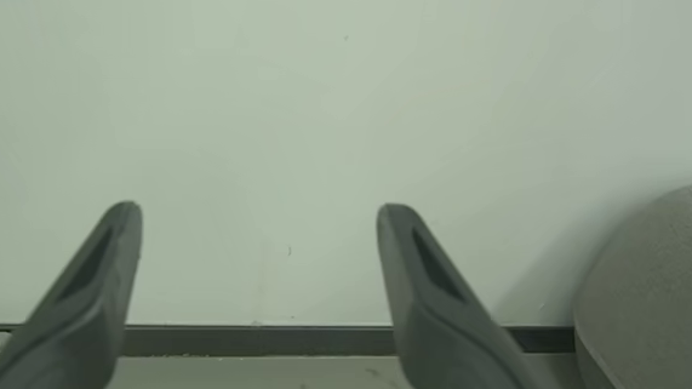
Prompt: ok so the surface at (633, 112) and the surface at (247, 68), which one is further away from the camera in this shot
Response: The surface at (633, 112).

Prompt: Distance of the surface at (688, 215) from the lens?
Response: Roughly 66.5 cm.

Prompt: Between the surface at (211, 258) and the surface at (688, 215), how far is it?
Response: Roughly 51.1 cm.

Prompt: Tell me how far it is between the surface at (396, 69) and the surface at (143, 342).
Response: Roughly 43.6 cm.

Prompt: does the surface at (396, 69) sit closer to the lens than the surface at (143, 342) does
Response: Yes.

Prompt: Camera distance of the surface at (228, 358)?
Response: Roughly 74.1 cm.

Prompt: How much distance separates the camera from the surface at (211, 258)?
Response: Roughly 66.1 cm.

